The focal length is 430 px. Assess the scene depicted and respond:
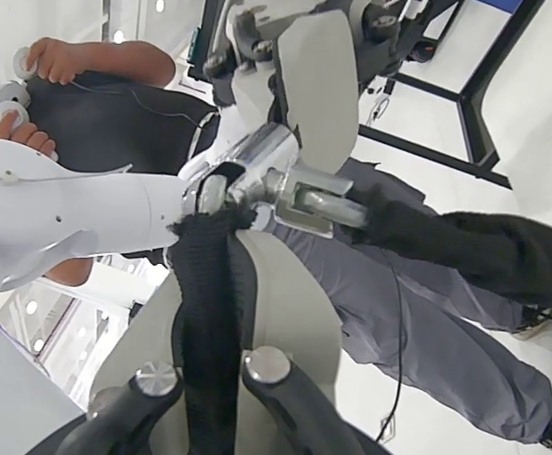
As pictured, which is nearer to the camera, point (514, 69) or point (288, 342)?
point (288, 342)

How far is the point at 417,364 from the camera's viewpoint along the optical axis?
89.7 cm

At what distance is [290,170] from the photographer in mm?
124

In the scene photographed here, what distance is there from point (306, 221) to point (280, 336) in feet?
0.138

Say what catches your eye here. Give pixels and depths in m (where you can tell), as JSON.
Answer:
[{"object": "cable sleeve", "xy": [208, 343]}, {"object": "cylinder", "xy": [255, 155], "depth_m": 0.132}]

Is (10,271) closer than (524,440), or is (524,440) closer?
(10,271)

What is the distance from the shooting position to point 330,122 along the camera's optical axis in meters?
0.172

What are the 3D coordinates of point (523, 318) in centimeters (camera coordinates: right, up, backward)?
(65.6, -24.5, -115.2)

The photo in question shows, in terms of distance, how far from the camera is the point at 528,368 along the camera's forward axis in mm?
943

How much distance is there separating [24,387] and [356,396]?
202.3 centimetres

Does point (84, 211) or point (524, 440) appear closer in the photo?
point (84, 211)

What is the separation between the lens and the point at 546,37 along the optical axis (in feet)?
1.783

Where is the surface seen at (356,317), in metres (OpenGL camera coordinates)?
(0.169, -0.195, -0.906)

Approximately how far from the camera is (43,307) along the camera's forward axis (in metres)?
4.304

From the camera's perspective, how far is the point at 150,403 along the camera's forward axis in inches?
2.98

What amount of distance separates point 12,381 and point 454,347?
2.848 ft

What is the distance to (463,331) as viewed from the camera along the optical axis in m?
0.933

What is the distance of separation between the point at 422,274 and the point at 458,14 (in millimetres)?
2191
